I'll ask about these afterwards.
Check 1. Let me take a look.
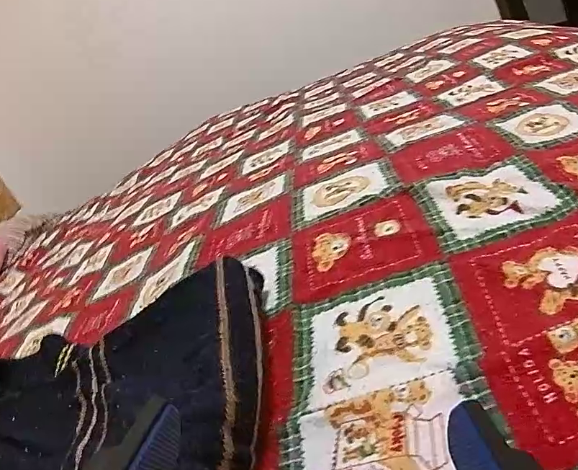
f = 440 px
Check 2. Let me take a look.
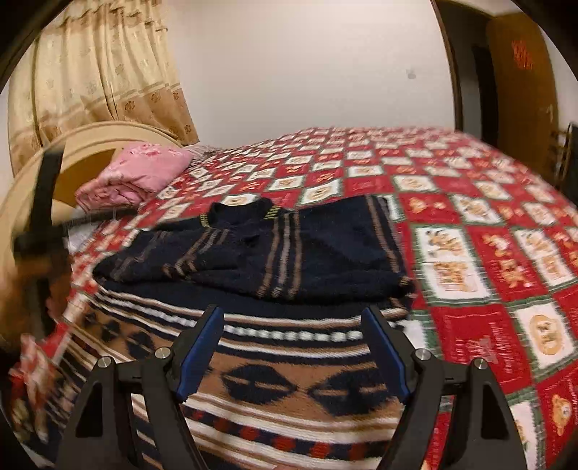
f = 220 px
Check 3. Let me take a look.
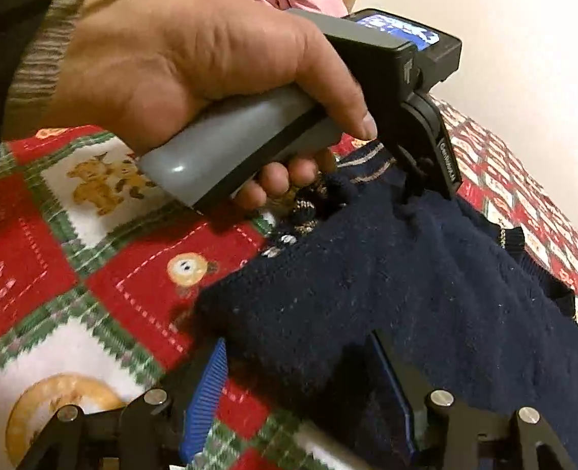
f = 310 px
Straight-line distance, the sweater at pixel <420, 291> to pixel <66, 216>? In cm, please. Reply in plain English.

Somewhere around 18.9 centimeters.

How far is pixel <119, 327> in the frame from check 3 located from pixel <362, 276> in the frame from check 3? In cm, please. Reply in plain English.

Roughly 10.9 centimeters in a straight line.

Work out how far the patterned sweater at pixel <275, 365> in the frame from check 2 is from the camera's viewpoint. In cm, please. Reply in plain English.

About 16.2 centimeters from the camera.

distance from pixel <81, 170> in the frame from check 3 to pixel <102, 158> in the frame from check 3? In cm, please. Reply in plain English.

Roughly 1.7 centimeters.

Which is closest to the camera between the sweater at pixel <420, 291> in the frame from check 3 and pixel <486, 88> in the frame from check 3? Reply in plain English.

The sweater at pixel <420, 291> in the frame from check 3 is closest.

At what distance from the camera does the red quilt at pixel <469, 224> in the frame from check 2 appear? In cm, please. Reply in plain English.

Roughly 25.0 centimeters.

